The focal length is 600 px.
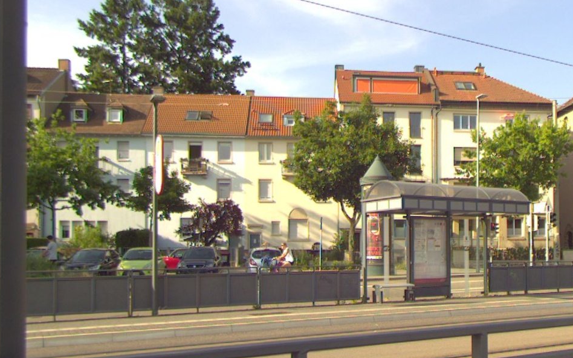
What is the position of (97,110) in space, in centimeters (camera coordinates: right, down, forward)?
(-1514, -521, 5145)

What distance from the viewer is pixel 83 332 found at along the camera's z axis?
9.87m

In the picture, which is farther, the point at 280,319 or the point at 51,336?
the point at 280,319

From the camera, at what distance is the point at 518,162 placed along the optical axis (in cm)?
3815

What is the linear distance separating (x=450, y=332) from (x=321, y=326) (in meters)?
2.42

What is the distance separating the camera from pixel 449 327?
1036 centimetres

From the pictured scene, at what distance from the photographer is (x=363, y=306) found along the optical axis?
1220cm

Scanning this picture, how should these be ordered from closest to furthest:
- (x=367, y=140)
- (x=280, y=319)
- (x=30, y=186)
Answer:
(x=280, y=319)
(x=30, y=186)
(x=367, y=140)

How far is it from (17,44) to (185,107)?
51.0m

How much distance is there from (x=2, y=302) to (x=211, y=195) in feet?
121

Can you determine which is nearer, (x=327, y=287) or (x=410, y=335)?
(x=410, y=335)

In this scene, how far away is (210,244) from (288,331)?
38.7 metres

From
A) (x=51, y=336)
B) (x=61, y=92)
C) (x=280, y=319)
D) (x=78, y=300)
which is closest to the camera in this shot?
(x=51, y=336)

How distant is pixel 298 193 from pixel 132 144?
1360cm

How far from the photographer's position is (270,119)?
50.3 metres

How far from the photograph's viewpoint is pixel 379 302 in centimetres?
1313

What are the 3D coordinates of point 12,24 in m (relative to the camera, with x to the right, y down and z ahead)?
(-0.67, -0.36, 1.61)

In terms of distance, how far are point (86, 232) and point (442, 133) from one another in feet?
94.4

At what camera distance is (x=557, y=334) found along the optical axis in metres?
9.29

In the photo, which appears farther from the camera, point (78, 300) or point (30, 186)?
point (30, 186)

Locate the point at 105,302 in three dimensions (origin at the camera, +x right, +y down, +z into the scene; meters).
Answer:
(-3.71, 2.49, 12.80)

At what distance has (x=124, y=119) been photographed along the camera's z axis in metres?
50.3

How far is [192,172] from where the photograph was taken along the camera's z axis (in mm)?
49165
